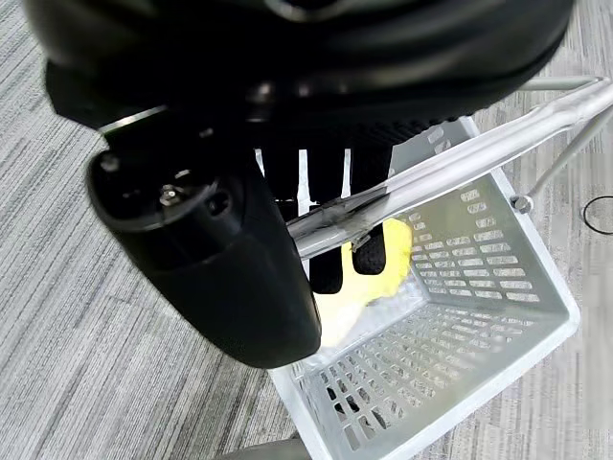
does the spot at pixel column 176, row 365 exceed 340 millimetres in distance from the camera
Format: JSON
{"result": true}
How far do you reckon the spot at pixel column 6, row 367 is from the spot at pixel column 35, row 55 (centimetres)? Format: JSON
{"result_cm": 75.5}
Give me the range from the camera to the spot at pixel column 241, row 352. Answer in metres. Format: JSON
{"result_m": 0.082}
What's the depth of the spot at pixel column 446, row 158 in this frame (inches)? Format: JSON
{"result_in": 4.7}
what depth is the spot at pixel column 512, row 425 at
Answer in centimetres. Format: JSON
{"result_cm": 65.2}
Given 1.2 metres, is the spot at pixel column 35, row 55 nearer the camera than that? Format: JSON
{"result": true}
